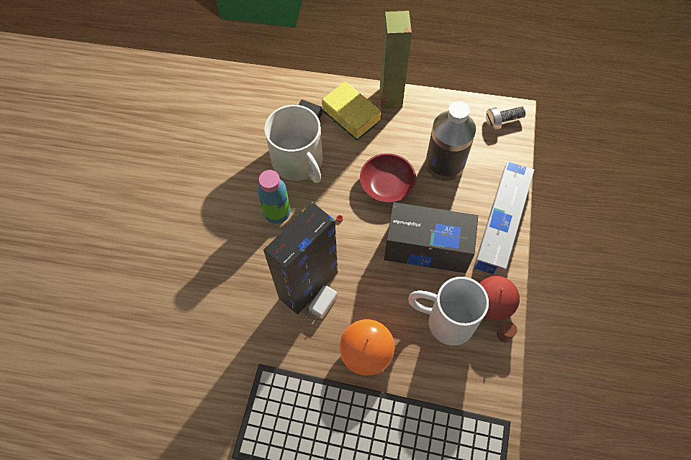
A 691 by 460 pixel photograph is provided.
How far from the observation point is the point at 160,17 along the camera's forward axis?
7.783ft

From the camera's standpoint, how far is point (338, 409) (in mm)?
852

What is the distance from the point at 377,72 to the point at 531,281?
0.93 meters

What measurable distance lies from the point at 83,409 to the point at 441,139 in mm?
644

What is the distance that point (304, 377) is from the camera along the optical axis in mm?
873

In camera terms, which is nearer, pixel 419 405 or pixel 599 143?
pixel 419 405

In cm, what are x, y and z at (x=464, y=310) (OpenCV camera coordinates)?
(17.7, 12.0, 92.4)

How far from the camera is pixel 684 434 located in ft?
5.61

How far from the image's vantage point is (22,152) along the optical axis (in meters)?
1.05

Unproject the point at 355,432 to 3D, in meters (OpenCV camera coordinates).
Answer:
(0.014, 0.273, 0.839)

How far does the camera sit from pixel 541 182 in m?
2.05

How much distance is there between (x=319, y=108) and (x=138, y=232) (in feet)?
1.18

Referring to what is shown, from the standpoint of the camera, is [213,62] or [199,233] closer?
[199,233]

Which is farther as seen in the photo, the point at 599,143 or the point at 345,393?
the point at 599,143

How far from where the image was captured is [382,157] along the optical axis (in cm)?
102.1

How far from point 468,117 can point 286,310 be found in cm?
39.6

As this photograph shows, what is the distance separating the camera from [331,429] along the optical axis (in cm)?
84.3
